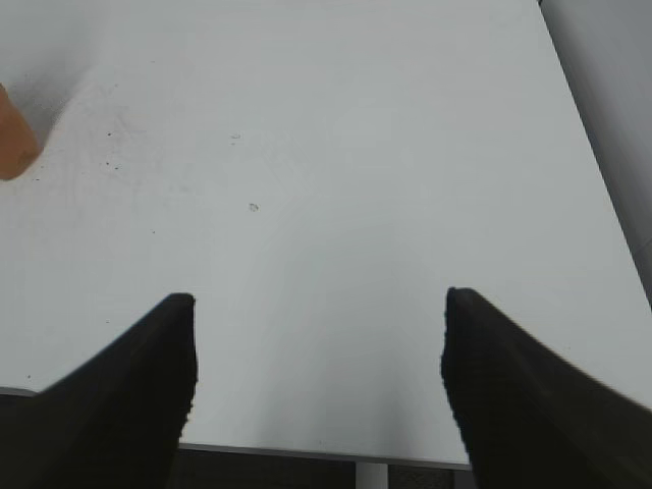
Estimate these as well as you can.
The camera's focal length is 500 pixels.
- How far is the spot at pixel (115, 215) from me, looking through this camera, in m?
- ~0.396m
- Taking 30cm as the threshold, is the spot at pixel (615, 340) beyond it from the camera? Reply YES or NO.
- YES
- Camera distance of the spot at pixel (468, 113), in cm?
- ~49.9cm
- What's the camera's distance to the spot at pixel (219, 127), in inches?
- ~18.2in
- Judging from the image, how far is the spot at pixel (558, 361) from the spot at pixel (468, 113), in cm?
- ~44.5cm
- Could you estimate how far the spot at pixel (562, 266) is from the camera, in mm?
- ~397mm
